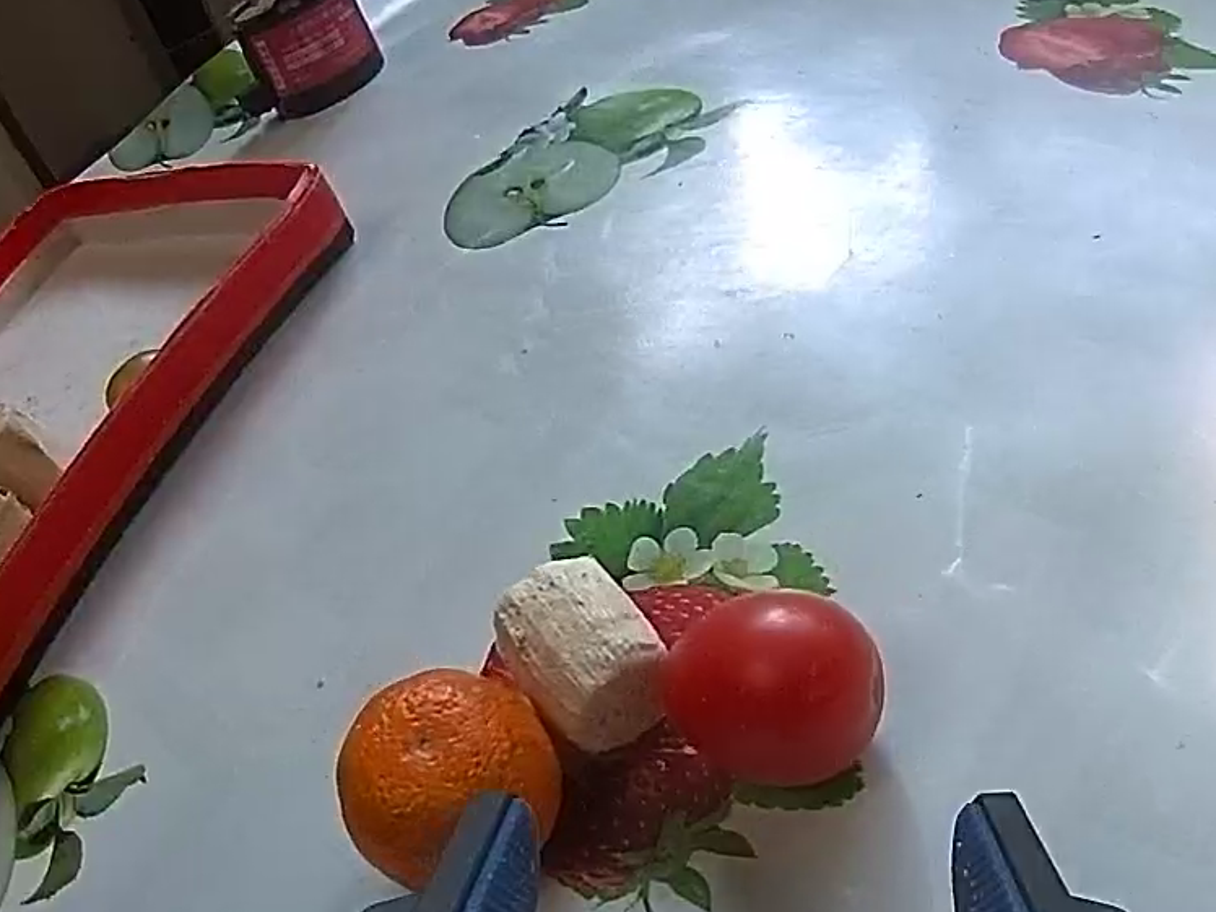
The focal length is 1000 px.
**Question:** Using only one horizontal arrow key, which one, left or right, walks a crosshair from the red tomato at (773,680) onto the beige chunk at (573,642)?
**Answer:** Left.

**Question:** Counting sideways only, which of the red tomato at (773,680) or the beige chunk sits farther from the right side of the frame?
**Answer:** The beige chunk.

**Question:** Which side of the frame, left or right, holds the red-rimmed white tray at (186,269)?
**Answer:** Left.

